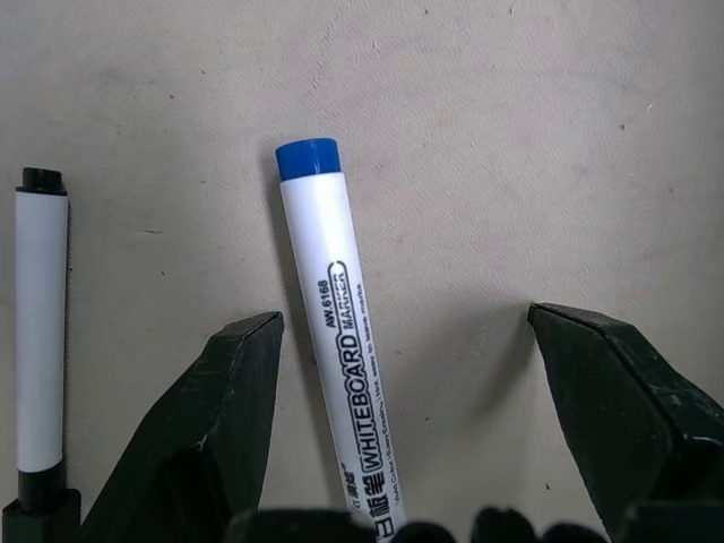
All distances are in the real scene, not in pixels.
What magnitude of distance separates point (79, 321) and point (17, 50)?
2.52 inches

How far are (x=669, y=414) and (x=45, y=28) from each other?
0.141m

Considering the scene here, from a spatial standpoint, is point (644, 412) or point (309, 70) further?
point (309, 70)

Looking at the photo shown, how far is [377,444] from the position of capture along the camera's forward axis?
4.20 inches

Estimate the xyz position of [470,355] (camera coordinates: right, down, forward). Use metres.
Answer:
(0.028, 0.021, 0.116)

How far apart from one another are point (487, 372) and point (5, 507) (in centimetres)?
12.8

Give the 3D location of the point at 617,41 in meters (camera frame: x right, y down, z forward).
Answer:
(0.061, -0.056, 0.105)

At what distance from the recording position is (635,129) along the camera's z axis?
0.359 ft

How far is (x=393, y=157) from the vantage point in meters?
0.107

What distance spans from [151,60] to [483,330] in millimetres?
103

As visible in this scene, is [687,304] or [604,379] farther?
[687,304]

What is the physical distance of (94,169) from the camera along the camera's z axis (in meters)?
0.104

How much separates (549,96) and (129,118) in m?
0.100

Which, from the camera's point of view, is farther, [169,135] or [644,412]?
[169,135]

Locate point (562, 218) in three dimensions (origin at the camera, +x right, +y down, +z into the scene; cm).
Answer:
(5.0, -1.4, 11.2)

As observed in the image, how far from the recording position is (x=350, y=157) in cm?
10.7

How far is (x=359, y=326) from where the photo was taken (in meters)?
0.102

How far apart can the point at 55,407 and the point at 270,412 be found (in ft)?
0.206

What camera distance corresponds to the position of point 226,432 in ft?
0.214

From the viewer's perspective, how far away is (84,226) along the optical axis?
106 millimetres

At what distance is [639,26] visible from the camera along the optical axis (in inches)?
4.12
